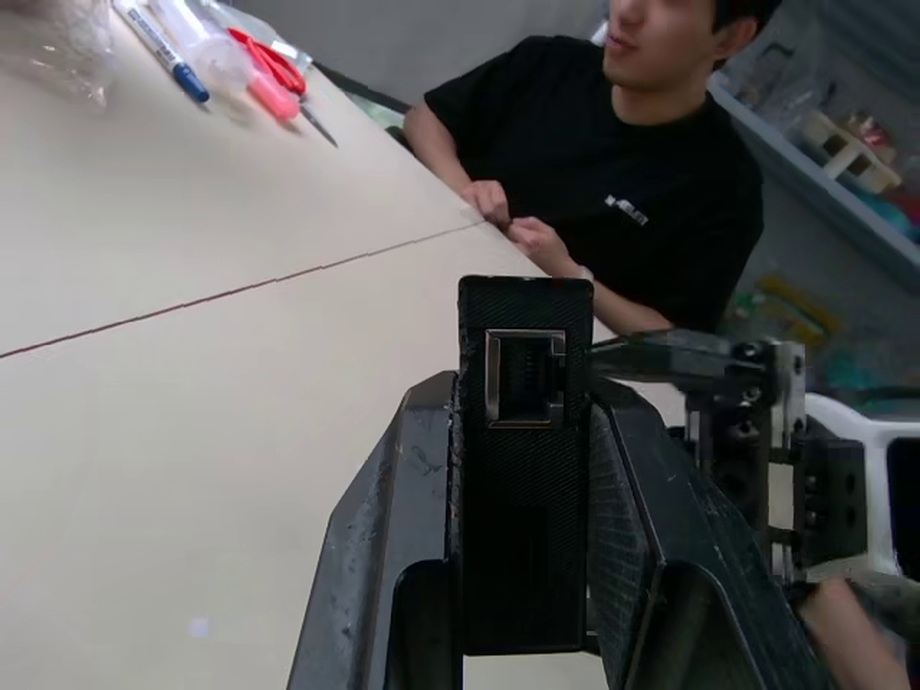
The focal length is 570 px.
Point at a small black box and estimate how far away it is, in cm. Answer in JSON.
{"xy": [523, 459], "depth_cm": 8.6}
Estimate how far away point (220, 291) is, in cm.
27.1
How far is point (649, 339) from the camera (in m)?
0.144
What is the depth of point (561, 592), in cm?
8.7
